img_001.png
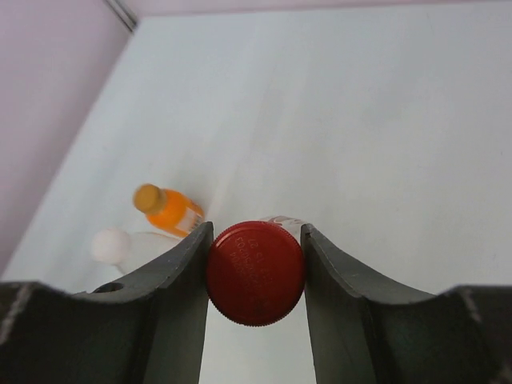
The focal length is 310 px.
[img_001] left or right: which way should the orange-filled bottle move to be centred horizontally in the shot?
Right.

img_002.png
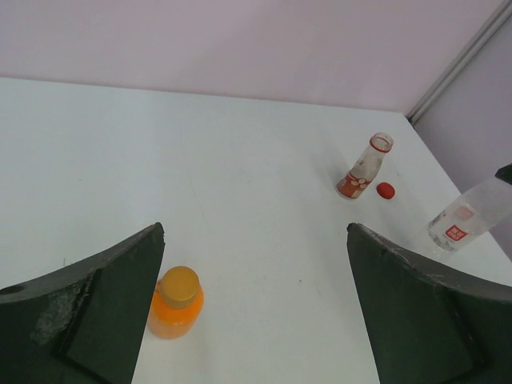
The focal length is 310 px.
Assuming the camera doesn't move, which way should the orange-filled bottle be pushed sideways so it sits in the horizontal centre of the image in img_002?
Right.

